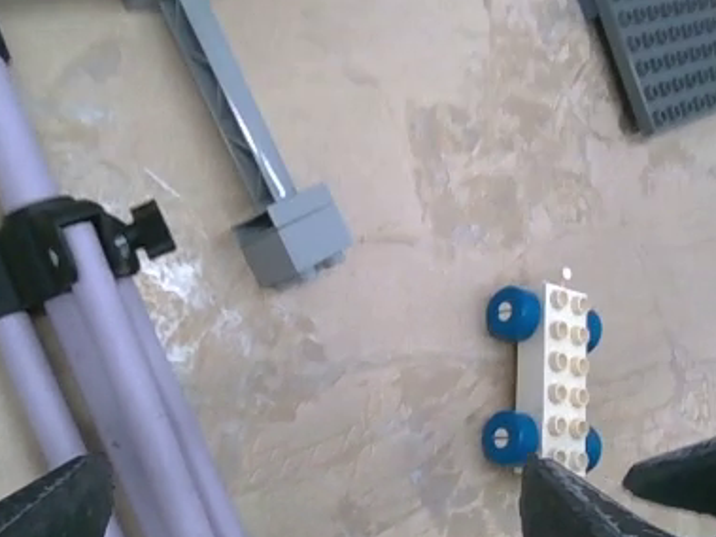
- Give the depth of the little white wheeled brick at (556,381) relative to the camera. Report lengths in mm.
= 402
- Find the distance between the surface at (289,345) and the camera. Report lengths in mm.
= 350
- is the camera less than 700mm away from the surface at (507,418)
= yes
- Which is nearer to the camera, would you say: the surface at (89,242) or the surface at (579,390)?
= surface at (89,242)
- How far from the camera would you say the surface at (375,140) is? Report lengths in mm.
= 401
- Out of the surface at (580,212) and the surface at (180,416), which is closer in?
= surface at (180,416)
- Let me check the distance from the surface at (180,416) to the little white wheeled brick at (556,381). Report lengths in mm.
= 199
